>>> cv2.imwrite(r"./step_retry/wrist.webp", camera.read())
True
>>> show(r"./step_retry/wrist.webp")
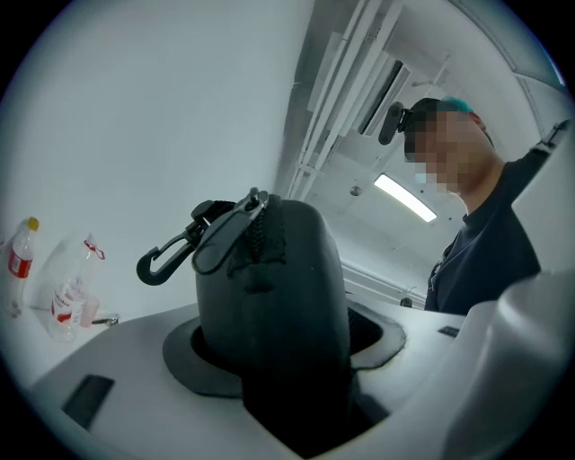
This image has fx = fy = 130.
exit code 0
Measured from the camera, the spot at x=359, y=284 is 2.67 meters away.
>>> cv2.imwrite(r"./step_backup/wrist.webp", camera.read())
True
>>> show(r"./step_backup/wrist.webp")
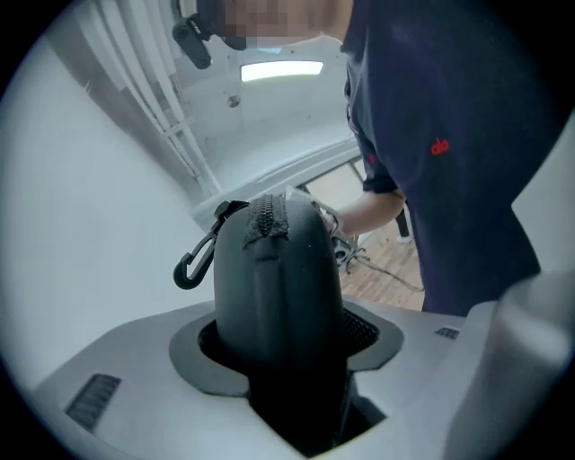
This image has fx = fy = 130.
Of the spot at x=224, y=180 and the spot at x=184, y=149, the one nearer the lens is the spot at x=184, y=149.
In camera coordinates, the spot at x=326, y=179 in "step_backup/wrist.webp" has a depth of 3.25 meters.
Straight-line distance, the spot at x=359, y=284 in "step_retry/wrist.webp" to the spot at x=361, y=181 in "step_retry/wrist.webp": 2.14 meters.
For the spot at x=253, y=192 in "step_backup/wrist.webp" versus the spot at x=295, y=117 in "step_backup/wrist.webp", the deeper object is the spot at x=295, y=117 in "step_backup/wrist.webp".
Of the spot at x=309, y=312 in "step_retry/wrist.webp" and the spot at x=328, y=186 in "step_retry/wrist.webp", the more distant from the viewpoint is the spot at x=328, y=186 in "step_retry/wrist.webp".
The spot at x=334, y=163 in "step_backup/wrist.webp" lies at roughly 3.01 meters from the camera.
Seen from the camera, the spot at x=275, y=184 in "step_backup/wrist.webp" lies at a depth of 2.58 meters.
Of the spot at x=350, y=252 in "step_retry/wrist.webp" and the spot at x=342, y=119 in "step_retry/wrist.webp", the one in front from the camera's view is the spot at x=342, y=119 in "step_retry/wrist.webp".
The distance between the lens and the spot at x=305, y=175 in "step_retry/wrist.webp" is 2.06 meters.
